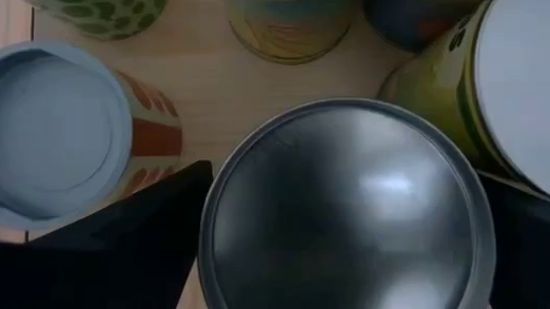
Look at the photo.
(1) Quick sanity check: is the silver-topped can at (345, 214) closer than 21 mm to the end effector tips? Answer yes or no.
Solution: No
